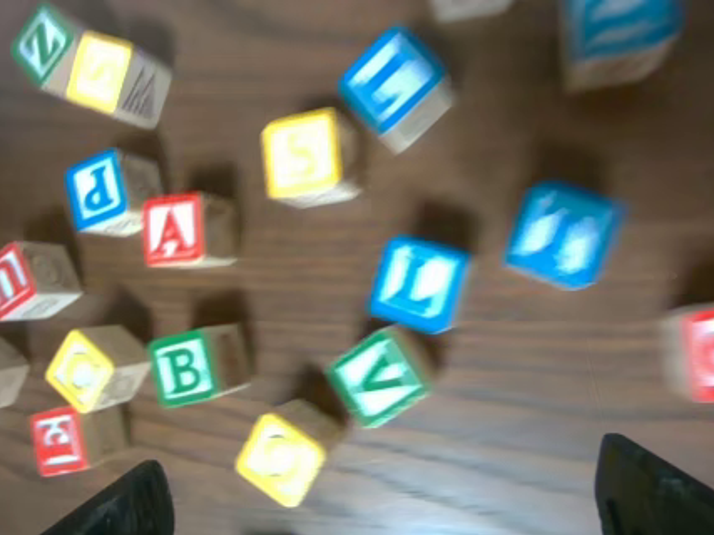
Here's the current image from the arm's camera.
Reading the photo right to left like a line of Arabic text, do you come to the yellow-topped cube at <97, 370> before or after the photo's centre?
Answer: After.
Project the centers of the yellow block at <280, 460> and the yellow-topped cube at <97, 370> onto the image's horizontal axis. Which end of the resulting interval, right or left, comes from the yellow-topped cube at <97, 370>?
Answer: Left.
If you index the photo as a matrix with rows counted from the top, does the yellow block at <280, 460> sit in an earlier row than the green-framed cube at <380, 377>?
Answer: No.
